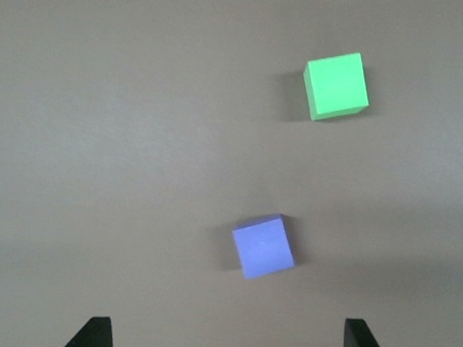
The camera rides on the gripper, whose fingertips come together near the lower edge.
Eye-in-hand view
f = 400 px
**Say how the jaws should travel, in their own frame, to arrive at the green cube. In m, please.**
Right: 0.11 m; up: 0.15 m; forward: 0.30 m

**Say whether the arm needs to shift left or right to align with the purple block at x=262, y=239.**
Right

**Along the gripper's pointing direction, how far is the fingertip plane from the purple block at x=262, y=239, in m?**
0.30 m

